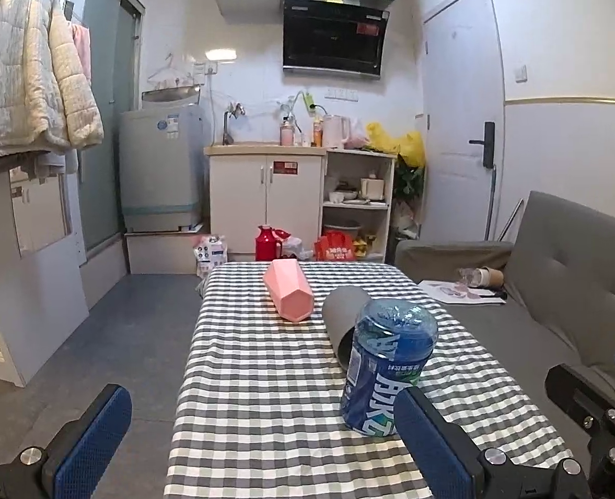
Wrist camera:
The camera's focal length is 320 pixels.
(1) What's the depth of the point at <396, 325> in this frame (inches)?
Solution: Approx. 9.2 in
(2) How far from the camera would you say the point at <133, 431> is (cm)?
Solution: Approx. 71.6 cm
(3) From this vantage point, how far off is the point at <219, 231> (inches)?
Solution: Approx. 78.5 in
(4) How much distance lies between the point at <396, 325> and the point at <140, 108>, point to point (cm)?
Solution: Approx. 240.7 cm
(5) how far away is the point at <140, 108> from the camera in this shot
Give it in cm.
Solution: Approx. 196.3 cm
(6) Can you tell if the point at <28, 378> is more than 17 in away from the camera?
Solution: Yep
